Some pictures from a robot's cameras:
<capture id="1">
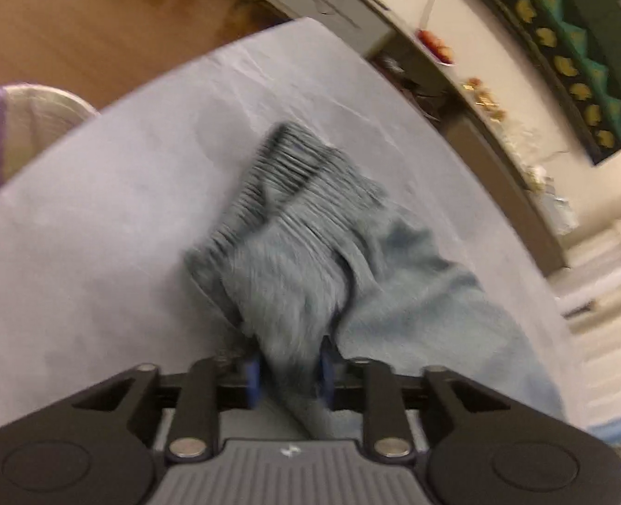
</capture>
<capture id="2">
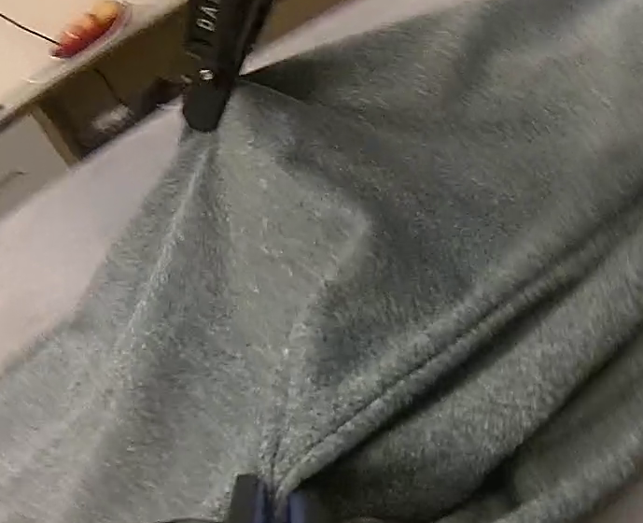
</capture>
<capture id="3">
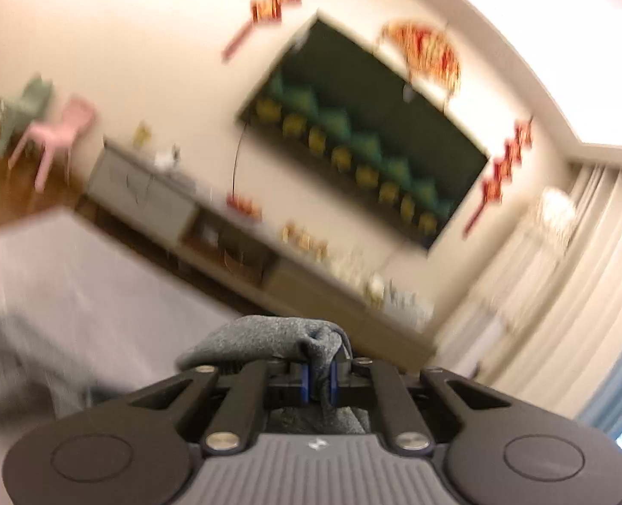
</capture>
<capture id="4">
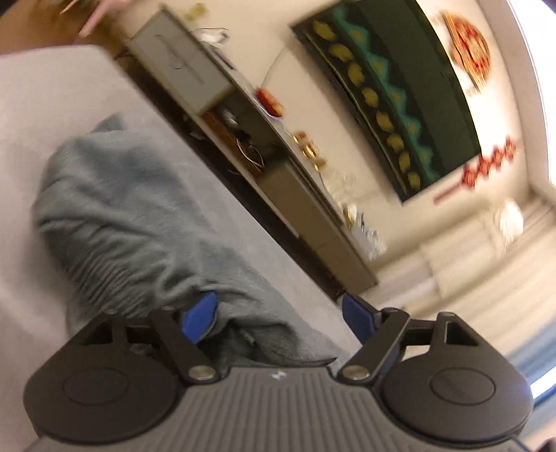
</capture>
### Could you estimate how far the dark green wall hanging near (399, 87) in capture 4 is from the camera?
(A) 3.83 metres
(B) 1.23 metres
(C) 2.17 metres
(B)

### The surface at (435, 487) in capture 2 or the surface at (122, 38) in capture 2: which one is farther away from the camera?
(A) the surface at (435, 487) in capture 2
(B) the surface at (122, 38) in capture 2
(B)

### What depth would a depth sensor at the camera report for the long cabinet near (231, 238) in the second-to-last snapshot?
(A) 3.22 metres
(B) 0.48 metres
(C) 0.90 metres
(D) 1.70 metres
(D)

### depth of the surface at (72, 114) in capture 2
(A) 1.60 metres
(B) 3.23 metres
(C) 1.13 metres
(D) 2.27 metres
(A)

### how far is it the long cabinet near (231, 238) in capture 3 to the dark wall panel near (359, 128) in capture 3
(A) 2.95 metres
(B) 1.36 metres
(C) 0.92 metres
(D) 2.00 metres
(C)

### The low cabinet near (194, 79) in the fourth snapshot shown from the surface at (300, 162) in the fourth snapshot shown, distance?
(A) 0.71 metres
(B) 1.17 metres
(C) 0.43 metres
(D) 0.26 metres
(A)

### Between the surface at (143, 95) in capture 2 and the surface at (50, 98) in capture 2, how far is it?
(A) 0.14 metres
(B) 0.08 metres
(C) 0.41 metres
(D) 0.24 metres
(D)

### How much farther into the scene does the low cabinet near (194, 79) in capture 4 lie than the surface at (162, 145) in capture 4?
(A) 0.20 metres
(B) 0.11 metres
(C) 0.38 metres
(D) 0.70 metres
(D)

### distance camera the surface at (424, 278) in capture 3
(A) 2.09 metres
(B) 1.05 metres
(A)

